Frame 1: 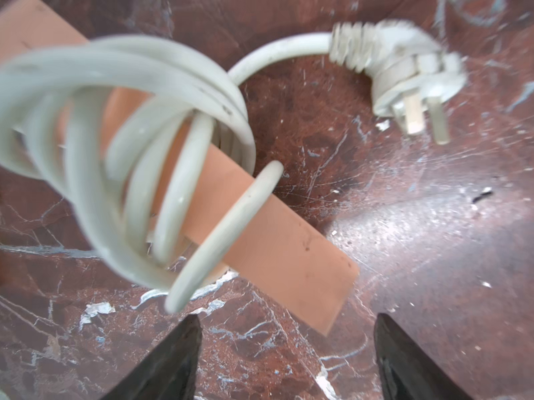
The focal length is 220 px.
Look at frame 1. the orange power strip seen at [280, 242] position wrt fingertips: left: 0.3 cm, up: 3.4 cm, forward: 0.9 cm
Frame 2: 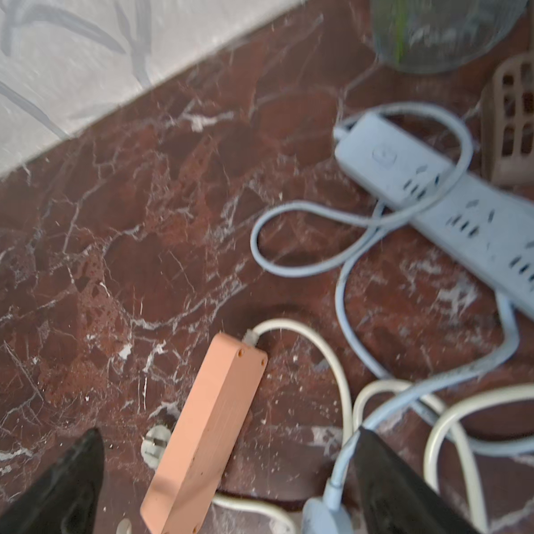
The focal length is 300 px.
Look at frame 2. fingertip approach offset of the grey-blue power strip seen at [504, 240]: 13.3 cm
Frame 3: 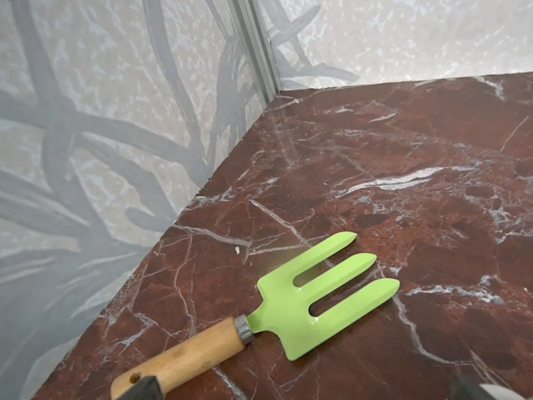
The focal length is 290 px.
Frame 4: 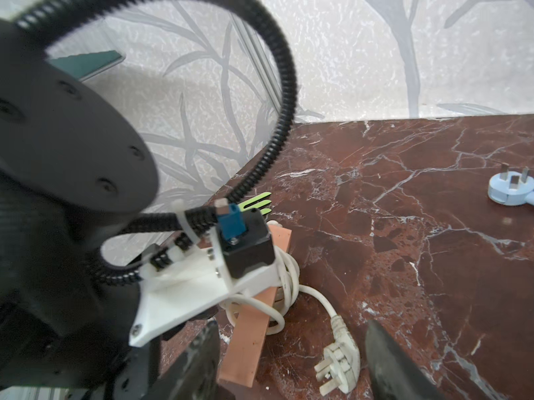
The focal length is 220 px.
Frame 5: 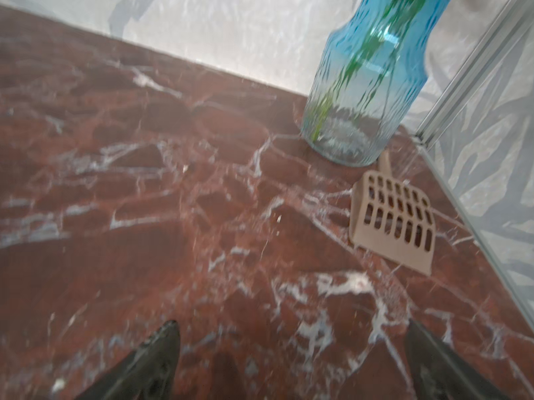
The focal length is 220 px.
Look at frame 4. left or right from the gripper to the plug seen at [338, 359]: right
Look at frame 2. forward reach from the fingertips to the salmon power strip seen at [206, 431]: 10.4 cm
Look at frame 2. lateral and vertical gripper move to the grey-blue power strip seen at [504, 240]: right: 19.1 cm, up: 1.2 cm
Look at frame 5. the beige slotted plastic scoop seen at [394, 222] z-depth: 22.6 cm
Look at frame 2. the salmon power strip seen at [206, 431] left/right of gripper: left
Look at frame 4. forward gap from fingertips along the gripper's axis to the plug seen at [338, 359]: 5.4 cm
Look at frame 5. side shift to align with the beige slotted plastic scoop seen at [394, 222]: right: 10.2 cm
